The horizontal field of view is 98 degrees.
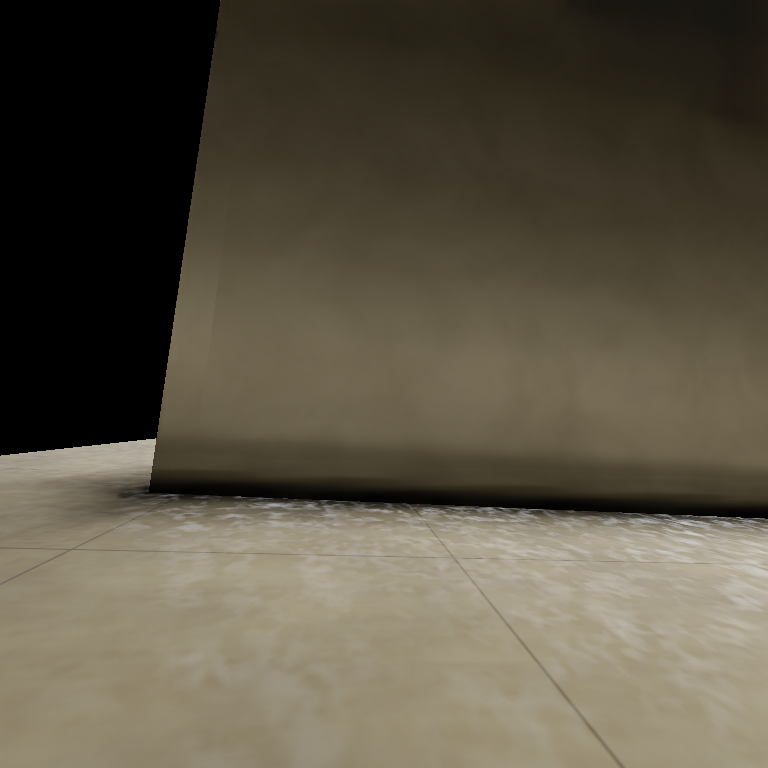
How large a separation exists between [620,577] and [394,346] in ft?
2.309

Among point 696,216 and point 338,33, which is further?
point 696,216

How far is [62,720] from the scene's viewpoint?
9.20 inches

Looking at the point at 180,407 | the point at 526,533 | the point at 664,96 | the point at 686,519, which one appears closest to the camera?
the point at 526,533

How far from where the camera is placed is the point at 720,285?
1.143 meters

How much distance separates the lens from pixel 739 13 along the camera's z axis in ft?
4.212

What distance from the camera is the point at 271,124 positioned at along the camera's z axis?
0.994 meters

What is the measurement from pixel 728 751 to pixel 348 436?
781mm

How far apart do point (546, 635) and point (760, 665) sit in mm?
214

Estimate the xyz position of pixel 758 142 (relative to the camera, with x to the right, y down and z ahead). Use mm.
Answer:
(1392, -898, 1230)

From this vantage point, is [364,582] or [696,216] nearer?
[364,582]

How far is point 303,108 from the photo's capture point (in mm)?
1012

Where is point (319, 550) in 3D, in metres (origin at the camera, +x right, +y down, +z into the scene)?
(-0.109, 0.283, 0.562)

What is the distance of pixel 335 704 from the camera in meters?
0.263

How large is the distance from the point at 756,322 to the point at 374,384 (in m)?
1.350

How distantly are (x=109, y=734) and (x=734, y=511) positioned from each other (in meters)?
1.565

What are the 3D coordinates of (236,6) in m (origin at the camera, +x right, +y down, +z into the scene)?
(-0.454, -1.161, 1.018)

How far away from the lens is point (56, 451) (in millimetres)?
1395

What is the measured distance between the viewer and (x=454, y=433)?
97.0 centimetres

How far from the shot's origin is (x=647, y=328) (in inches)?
42.88

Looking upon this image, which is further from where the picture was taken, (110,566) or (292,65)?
(292,65)

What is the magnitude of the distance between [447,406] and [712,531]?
0.753 m

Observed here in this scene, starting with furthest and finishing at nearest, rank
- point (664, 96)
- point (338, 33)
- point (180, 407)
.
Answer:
point (664, 96) → point (338, 33) → point (180, 407)
